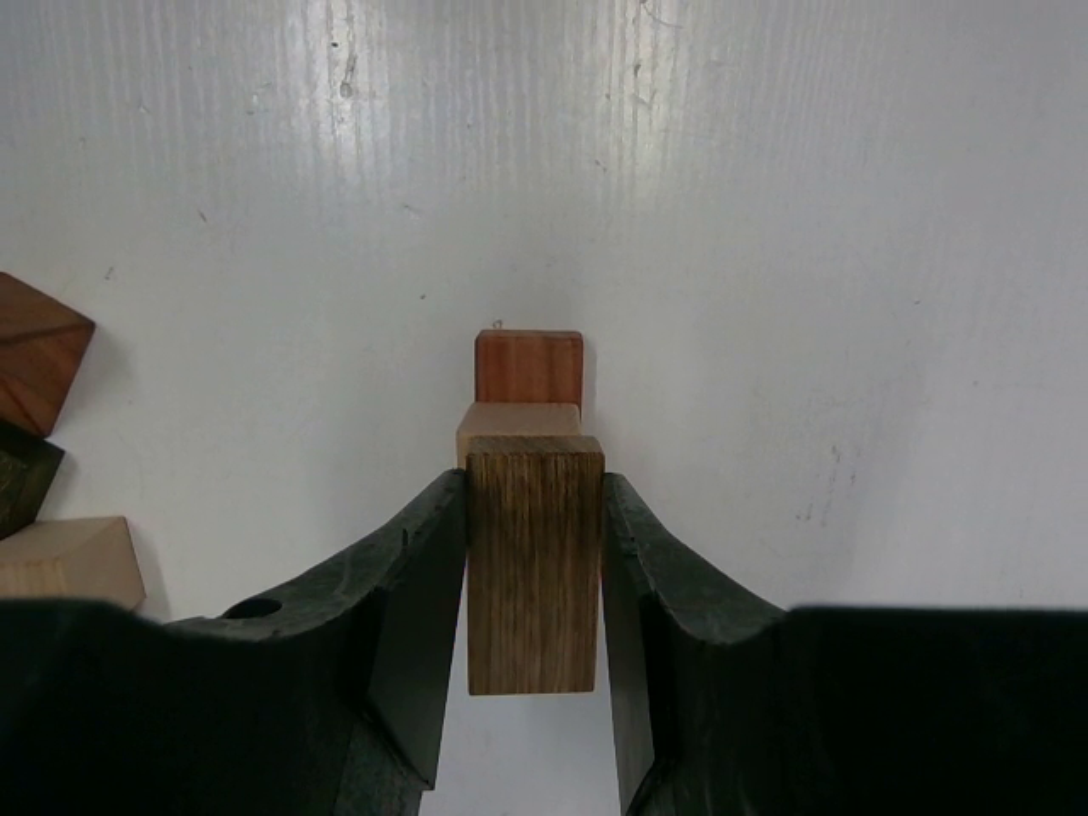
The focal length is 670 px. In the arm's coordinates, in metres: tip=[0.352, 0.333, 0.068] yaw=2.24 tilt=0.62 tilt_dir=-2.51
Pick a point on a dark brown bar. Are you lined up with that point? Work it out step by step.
Dark brown bar: pixel (536, 580)
Going straight down, the gripper lands at: (533, 487)
Gap right in the image ≈ 0.001 m
Gap up in the image ≈ -0.018 m
Image right, in the arm's axes = (cos(yaw), sin(yaw)) = (cos(2.24), sin(2.24)) = (-0.620, 0.784)
Image up, in the arm's axes = (-sin(yaw), cos(yaw)) = (-0.784, -0.620)
Move = gap right × image right + gap up × image up = 0.001 × (-0.620, 0.784) + (-0.018) × (-0.784, -0.620) = (0.013, 0.012) m
Goal = tip + move = (0.352, 0.333) + (0.013, 0.012) = (0.365, 0.345) m
Length of the move = √(0.013² + 0.012²) = 0.018 m
Lined up (within 0.02 m)? 0.018 < 0.02, so yes
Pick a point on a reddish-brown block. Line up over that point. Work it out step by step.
Reddish-brown block: pixel (529, 364)
Going straight down, the gripper lands at: (533, 487)
Gap right in the image ≈ -0.001 m
Gap up in the image ≈ 0.020 m
Image right, in the arm's axes = (cos(yaw), sin(yaw)) = (cos(2.24), sin(2.24)) = (-0.620, 0.784)
Image up, in the arm's axes = (-sin(yaw), cos(yaw)) = (-0.784, -0.620)
Move = gap right × image right + gap up × image up = -0.001 × (-0.620, 0.784) + 0.020 × (-0.784, -0.620) = (-0.015, -0.013) m
Goal = tip + move = (0.352, 0.333) + (-0.015, -0.013) = (0.337, 0.320) m
Length of the move = √((-0.015)² + (-0.013)²) = 0.01985 m
Lined up already (within 0.02 m)? 0.01985 < 0.02, so yes
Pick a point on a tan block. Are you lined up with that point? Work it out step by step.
Tan block: pixel (519, 420)
Going straight down, the gripper lands at: (533, 487)
Gap right in the image ≈ -0.004 m
Gap up in the image ≈ 0.010 m
Image right, in the arm's axes = (cos(yaw), sin(yaw)) = (cos(2.24), sin(2.24)) = (-0.620, 0.784)
Image up, in the arm's axes = (-sin(yaw), cos(yaw)) = (-0.784, -0.620)
Move = gap right × image right + gap up × image up = -0.004 × (-0.620, 0.784) + 0.010 × (-0.784, -0.620) = (-0.005, -0.009) m
Goal = tip + move = (0.352, 0.333) + (-0.005, -0.009) = (0.347, 0.324) m
Length of the move = √((-0.005)² + (-0.009)²) = 0.010 m
Lined up (within 0.02 m)? 0.010 < 0.02, so yes
